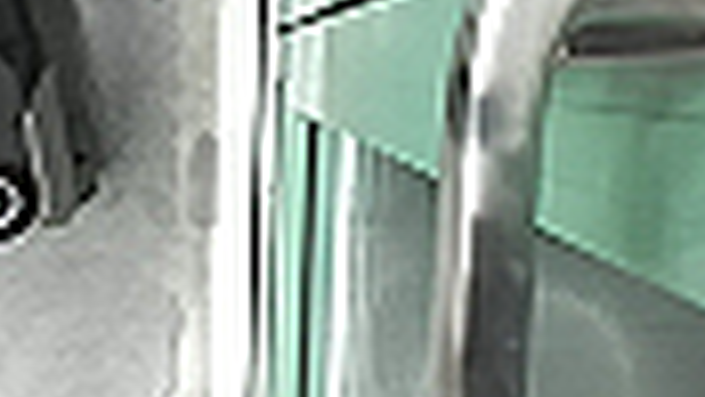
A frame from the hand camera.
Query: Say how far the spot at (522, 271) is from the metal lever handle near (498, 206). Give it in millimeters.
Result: Best guess: 13 mm.
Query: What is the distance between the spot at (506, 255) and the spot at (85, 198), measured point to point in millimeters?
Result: About 1026 mm.
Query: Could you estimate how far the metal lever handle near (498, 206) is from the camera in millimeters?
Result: About 115 mm from the camera.
